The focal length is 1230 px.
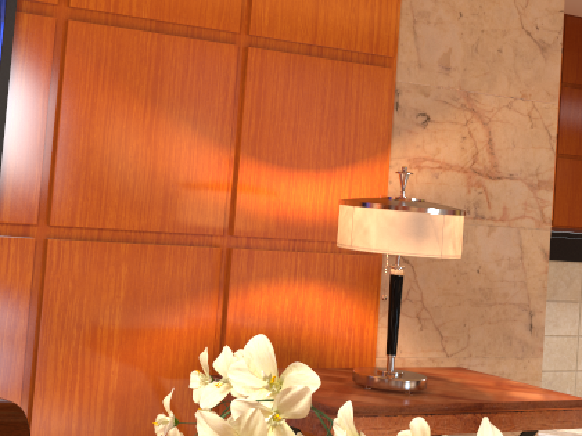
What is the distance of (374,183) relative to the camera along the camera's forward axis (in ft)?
17.3

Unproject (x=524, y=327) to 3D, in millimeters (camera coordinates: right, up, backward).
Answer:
(1070, -495, -5927)

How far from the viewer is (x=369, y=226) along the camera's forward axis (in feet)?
14.5

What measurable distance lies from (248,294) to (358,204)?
730mm

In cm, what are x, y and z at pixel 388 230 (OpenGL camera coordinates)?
(34, -4, -439)

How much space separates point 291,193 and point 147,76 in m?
0.82

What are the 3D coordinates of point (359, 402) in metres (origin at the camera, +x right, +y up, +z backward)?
(0.22, -0.61, -4.27)

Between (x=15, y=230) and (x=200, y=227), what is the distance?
0.76m

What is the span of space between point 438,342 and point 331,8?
158cm

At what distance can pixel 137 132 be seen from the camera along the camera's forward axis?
15.0ft

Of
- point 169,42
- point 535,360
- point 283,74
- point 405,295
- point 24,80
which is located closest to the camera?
point 24,80

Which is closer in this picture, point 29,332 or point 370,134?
point 29,332

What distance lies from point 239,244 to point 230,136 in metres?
0.43

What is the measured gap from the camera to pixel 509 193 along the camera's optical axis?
5.82 meters

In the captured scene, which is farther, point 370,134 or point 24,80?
point 370,134

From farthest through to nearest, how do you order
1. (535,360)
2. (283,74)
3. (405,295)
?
(535,360) → (405,295) → (283,74)

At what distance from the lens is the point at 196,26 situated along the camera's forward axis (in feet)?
15.5

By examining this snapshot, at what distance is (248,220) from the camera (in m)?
4.91

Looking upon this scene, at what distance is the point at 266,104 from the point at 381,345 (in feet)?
3.96

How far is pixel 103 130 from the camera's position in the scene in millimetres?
4495

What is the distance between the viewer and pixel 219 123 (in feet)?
15.7

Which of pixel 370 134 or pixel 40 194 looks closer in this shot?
pixel 40 194

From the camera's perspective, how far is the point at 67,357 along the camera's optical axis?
4.48 meters
